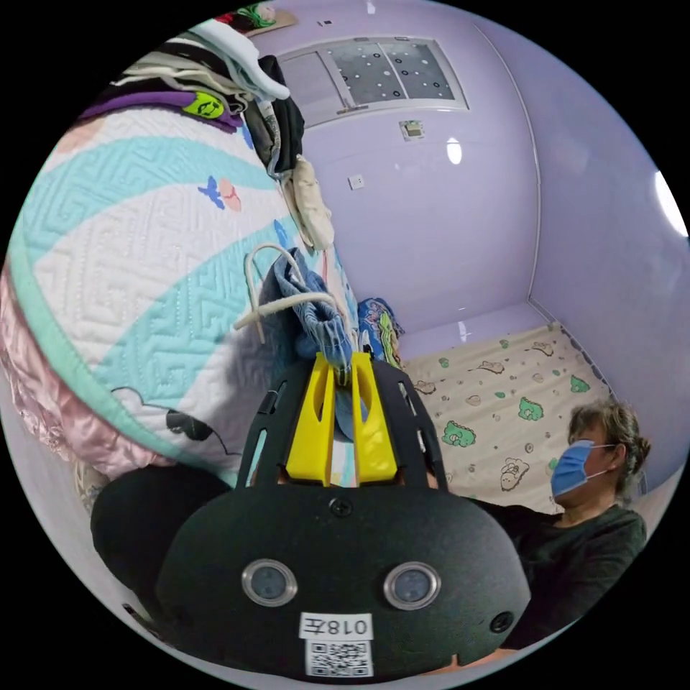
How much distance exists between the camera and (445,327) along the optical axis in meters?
2.722

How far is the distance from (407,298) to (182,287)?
8.464ft

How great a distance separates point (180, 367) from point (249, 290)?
15.8 centimetres

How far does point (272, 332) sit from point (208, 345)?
12.6 centimetres

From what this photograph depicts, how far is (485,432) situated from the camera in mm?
1528

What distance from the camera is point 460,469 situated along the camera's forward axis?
4.634 feet

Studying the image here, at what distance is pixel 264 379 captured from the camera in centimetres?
26.0

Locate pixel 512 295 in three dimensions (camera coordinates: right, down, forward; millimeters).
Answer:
(2569, -882, 2444)

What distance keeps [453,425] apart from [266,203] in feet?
6.718

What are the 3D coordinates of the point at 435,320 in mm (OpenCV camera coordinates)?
(1270, -456, 2726)

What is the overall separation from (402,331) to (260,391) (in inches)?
103.10

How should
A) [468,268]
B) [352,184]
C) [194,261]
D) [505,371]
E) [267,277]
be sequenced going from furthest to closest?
[468,268]
[505,371]
[352,184]
[267,277]
[194,261]

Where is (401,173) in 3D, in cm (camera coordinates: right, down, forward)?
(51.9, -171.8, 145.8)

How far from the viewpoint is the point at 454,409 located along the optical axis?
1.774 m

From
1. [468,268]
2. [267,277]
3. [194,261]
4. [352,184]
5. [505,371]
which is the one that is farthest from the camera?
[468,268]

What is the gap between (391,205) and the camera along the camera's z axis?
5.528ft

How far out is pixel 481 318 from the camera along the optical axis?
2.611 metres

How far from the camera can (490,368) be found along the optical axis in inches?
75.97

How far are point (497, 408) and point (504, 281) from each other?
6.197ft

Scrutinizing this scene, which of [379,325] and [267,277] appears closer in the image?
[267,277]

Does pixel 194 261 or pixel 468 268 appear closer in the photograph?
pixel 194 261

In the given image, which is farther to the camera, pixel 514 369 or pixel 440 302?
pixel 440 302

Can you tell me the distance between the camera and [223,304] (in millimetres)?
205
